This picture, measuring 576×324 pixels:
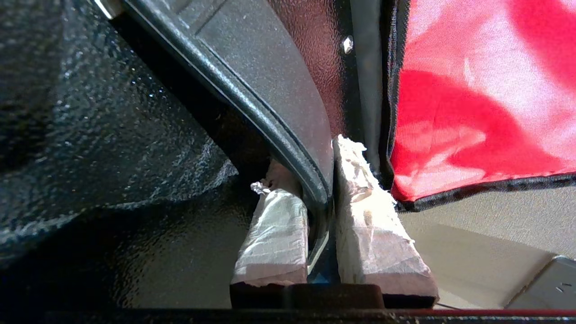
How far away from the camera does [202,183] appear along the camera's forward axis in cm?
11.1
